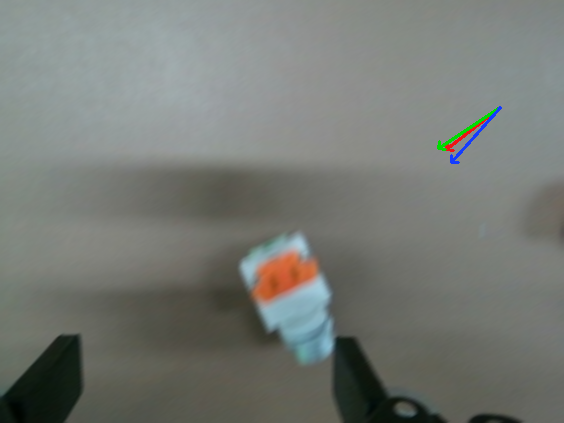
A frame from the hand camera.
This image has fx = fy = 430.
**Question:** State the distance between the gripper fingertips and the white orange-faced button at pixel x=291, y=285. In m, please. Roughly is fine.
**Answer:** 0.07m

